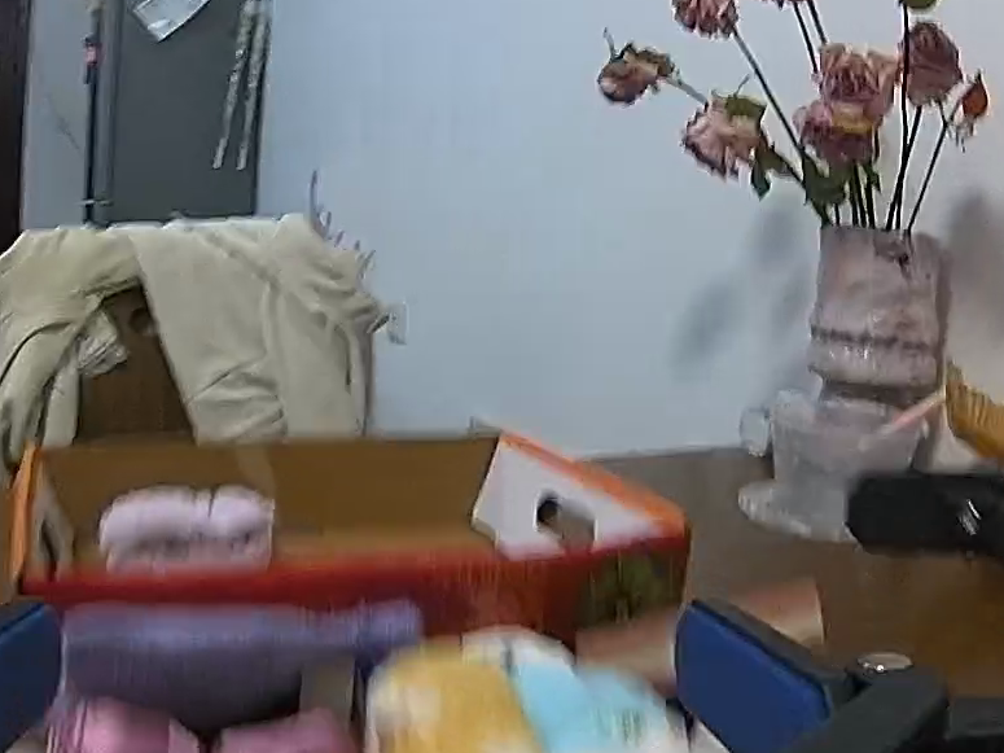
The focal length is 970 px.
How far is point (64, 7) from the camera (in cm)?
449.3
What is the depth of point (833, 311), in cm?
84.9
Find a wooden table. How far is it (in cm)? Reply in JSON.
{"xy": [894, 617], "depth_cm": 53.3}
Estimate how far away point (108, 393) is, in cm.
124.7
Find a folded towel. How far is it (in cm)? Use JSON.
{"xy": [189, 522], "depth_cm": 55.8}
